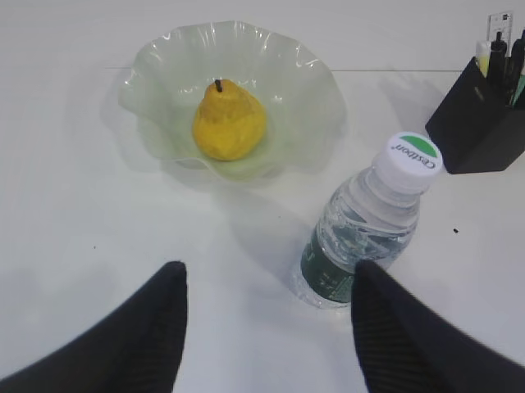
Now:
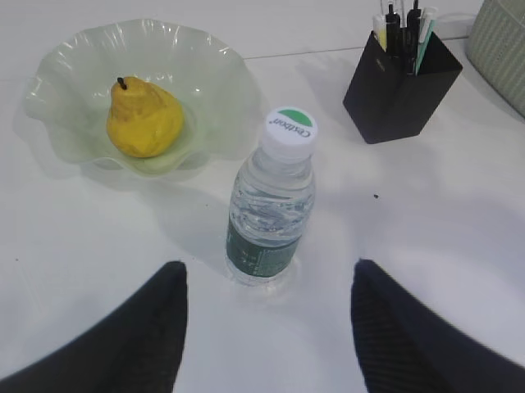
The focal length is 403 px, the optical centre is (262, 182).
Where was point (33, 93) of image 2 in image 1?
[127, 83]
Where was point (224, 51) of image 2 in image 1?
[311, 64]
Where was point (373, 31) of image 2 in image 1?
[475, 57]
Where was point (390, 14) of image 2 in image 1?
[497, 41]
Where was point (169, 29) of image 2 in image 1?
[260, 35]
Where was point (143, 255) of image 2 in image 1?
[214, 259]
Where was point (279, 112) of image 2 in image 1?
[401, 138]
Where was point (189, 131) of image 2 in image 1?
[267, 138]
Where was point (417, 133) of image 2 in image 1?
[503, 169]
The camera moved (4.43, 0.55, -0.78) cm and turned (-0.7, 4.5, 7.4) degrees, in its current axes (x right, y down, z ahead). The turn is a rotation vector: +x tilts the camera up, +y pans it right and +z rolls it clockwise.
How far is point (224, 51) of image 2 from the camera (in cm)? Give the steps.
Same point in image 1: (311, 64)
Lens distortion: small
With the camera's turn undone = (311, 64) rotated by (0.7, -4.5, -7.4) degrees = (263, 56)
Shift in x = 263 - 224 = 39 px
Pixels from centre = 263 - 262 = 1 px
Depth = (focal length * move right - pixels from centre * move ahead) / shift = (403 * 4.43 - 1 * (-0.78)) / 39 = (1785.29 - (-0.78)) / 39 = 1786.07 / 39 = 45.8 cm
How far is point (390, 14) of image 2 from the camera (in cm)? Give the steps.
Same point in image 1: (497, 41)
Lens distortion: small
With the camera's turn undone = (497, 41) rotated by (0.7, -4.5, -7.4) degrees = (438, 15)
Shift in x = 438 - 390 = 48 px
Pixels from centre = 438 - 262 = 176 px
Depth = (focal length * move right - pixels from centre * move ahead) / shift = (403 * 4.43 - 176 * (-0.78)) / 48 = (1785.29 - (-137.28)) / 48 = 1922.57 / 48 = 40.1 cm
